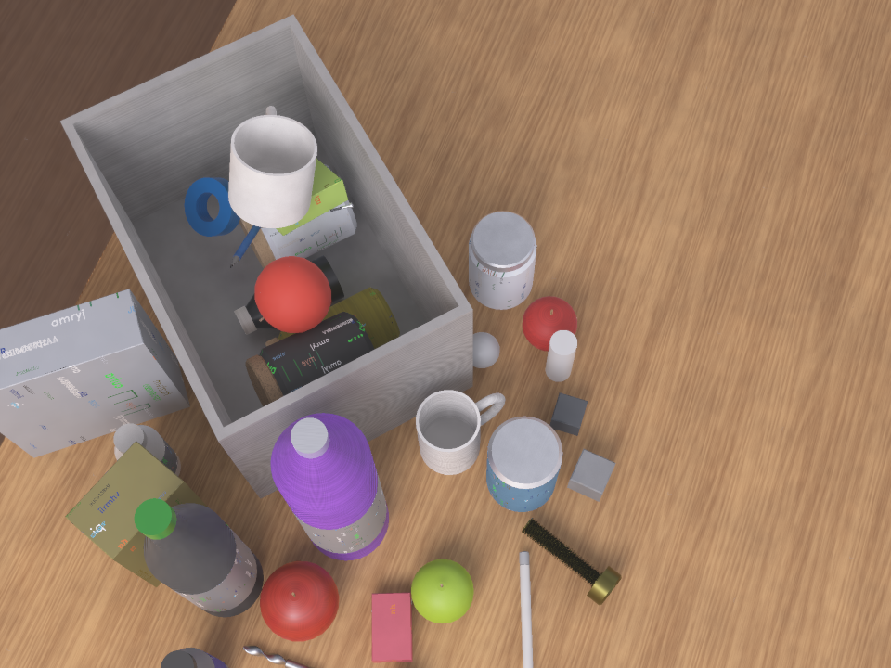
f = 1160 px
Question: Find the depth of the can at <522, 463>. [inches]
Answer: 44.5 inches

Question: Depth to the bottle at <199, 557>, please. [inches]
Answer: 39.3 inches

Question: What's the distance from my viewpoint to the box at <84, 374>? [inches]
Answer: 43.8 inches

